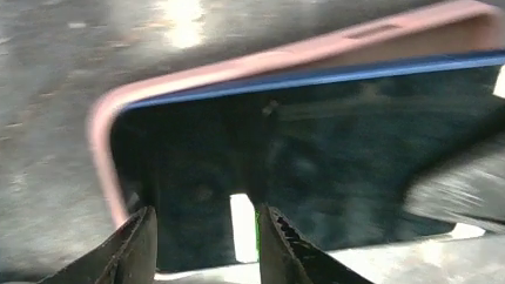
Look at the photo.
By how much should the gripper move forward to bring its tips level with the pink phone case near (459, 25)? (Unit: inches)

~2.3 in.

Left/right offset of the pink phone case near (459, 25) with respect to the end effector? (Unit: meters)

Right by 0.089 m.

